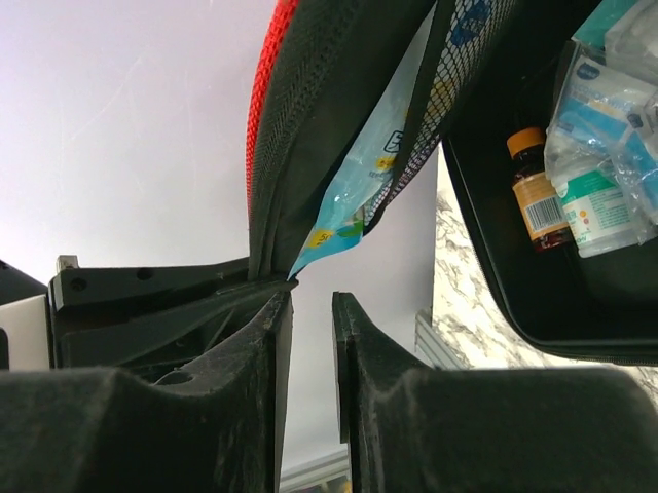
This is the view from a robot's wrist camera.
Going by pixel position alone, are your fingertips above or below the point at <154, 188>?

below

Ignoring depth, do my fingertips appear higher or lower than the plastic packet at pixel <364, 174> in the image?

lower

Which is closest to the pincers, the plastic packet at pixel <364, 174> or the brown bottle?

the plastic packet

